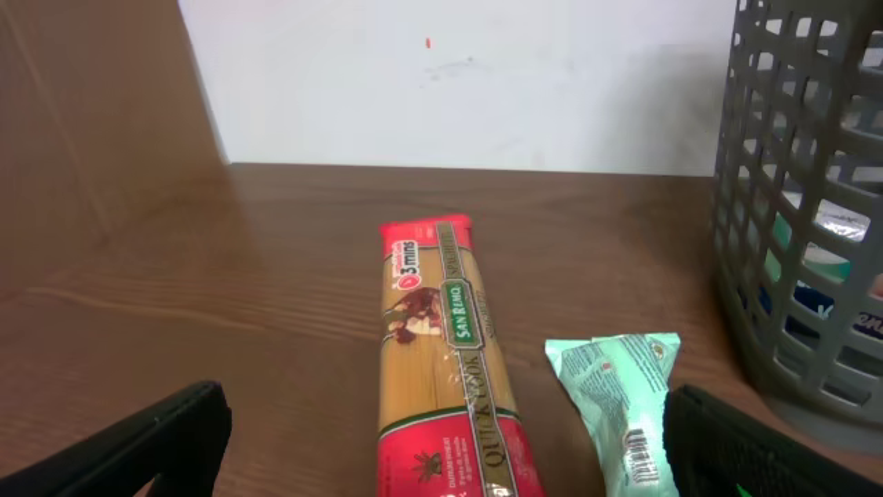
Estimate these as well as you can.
How far is the green packet from where the picture was taken? [centimeters] Number only.
Answer:
26.1
Which way must you shift to be aligned with the green packet: left or right?
Answer:
right
